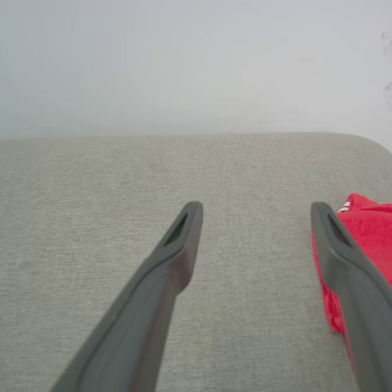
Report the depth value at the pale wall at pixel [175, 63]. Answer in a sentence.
The camera is 504 mm from the pale wall at pixel [175, 63].

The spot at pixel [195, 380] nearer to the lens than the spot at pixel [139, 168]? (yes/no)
yes

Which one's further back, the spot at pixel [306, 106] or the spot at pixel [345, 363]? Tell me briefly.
The spot at pixel [306, 106], by depth.

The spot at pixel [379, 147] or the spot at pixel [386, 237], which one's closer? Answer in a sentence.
The nearer one is the spot at pixel [386, 237].

